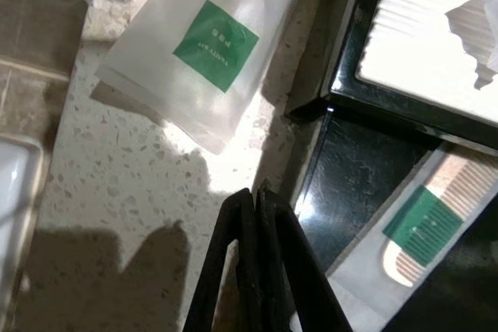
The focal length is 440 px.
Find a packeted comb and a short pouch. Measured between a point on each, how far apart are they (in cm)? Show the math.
Packeted comb: at (426, 228), depth ~ 20.5 cm
Short pouch: at (208, 60), depth ~ 18.6 cm
Difference across the image ~ 12.5 cm
Depth difference = 20.5 - 18.6 = 1.9 cm
Straight-line distance = sqrt(difference across the image**2 + depth difference**2) = sqrt(12.5**2 + 1.9**2) = 12.6 cm
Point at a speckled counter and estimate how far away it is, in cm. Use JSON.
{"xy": [110, 179], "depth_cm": 20.9}
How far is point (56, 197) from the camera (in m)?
0.208
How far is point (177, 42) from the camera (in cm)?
18.1
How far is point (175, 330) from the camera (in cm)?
22.0
